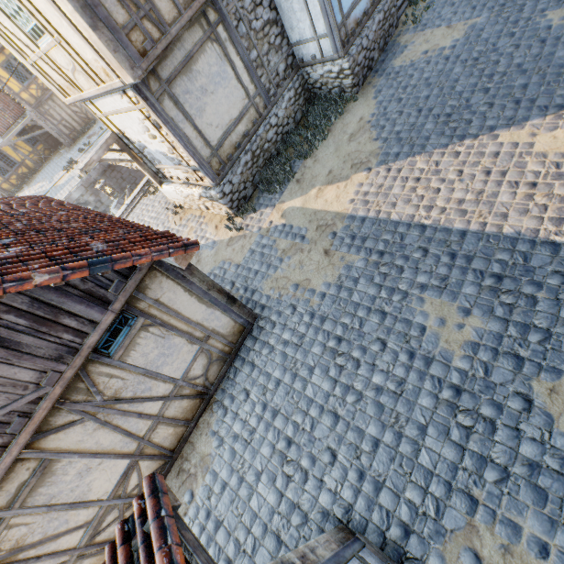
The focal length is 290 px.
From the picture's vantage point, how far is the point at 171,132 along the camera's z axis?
272 inches

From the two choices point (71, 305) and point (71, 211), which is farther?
point (71, 211)

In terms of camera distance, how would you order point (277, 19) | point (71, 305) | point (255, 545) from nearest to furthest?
point (71, 305)
point (255, 545)
point (277, 19)

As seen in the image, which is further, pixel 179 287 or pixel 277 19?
pixel 277 19

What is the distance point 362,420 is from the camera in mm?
4724

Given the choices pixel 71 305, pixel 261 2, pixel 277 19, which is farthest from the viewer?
pixel 277 19

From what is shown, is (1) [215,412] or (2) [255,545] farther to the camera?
(1) [215,412]

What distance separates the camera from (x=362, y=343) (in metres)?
5.33

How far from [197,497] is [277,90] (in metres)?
10.5

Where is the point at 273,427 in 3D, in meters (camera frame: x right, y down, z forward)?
(-0.15, 2.65, 5.31)

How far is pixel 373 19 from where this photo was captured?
8862mm

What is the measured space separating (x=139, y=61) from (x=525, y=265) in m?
7.67

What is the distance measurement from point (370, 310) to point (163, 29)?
670 centimetres

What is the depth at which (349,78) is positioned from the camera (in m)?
8.77

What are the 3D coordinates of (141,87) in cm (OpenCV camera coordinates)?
(-295, -408, 619)

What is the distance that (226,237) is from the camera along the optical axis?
8604mm

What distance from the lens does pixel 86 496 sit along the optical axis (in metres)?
4.60

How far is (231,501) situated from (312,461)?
5.34 feet

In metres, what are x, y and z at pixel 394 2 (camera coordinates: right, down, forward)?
(3.54, -8.79, 9.36)

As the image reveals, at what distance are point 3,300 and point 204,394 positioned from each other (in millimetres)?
3899

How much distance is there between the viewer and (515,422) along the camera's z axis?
3.91 m

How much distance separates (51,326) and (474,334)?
19.2ft

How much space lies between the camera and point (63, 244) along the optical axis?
359 centimetres
